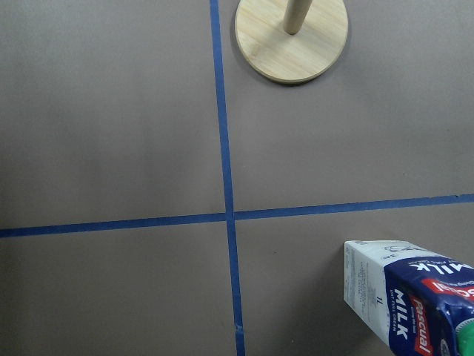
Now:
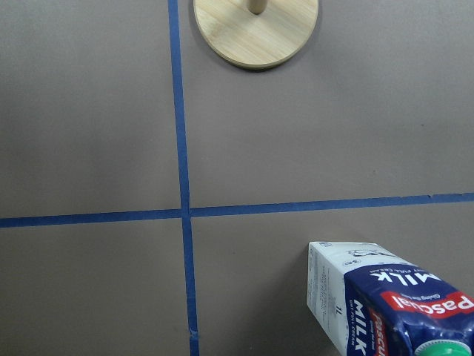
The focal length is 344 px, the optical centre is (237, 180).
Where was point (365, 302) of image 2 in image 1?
[406, 290]
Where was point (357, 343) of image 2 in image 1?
[398, 329]
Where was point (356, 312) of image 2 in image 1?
[397, 300]
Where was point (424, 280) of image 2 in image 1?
[458, 269]
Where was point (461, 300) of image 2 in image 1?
out of view
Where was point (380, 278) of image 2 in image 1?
[419, 268]
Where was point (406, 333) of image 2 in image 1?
[447, 312]
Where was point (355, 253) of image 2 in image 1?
[391, 249]
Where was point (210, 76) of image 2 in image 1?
[250, 91]
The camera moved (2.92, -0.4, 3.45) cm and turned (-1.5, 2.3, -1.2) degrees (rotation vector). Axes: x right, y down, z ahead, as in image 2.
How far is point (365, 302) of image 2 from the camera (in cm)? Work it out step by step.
In image 1: (406, 290)
Lens distortion: small
Without the rotation = (406, 290) rotated by (1.5, -2.3, 1.2) degrees = (386, 282)
Shift in x = 386 - 365 = 21 px
Pixels from centre = 386 - 237 = 149 px
Depth = (focal length * move right - pixels from centre * move ahead) / shift = (344 * 2.92 - 149 * 3.45) / 21 = (1004.48 - 514.05) / 21 = 490.43 / 21 = 23.4 cm
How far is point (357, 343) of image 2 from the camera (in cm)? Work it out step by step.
In image 1: (398, 329)
Lens distortion: small
Without the rotation = (398, 329) rotated by (1.5, -2.3, 1.2) degrees = (377, 319)
Shift in y = 319 - 343 = -24 px
Pixels from centre = 319 - 180 = 139 px
Depth = (focal length * move down - pixels from centre * move ahead) / shift = (344 * (-0.4) - 139 * 3.45) / (-24) = (-137.6 - 479.55) / (-24) = -617.15 / (-24) = 25.7 cm
